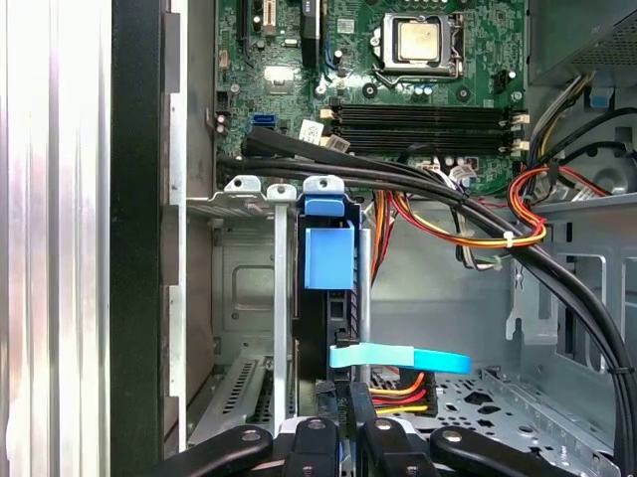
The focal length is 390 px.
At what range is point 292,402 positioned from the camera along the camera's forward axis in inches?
6.81

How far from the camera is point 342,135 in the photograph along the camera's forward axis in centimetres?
30.1

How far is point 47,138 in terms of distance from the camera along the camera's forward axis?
314 millimetres

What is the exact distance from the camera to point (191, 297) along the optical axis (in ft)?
0.82

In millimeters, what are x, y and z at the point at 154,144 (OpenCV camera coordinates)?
(-62, -37, 148)

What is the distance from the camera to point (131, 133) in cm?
14.7

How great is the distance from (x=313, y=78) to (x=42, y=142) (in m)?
0.22

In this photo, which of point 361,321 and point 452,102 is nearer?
point 361,321

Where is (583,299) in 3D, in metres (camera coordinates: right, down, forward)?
(0.143, 0.030, 0.211)

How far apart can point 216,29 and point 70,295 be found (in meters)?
0.24

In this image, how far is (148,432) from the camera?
0.486 feet

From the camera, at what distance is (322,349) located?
0.574 feet

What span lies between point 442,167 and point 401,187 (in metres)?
0.07

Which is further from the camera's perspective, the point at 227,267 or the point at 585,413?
the point at 227,267

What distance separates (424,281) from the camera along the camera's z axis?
12.91 inches

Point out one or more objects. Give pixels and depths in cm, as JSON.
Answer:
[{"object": "disk", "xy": [328, 288], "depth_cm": 16.7}]

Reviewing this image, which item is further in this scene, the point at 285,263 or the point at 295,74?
the point at 295,74
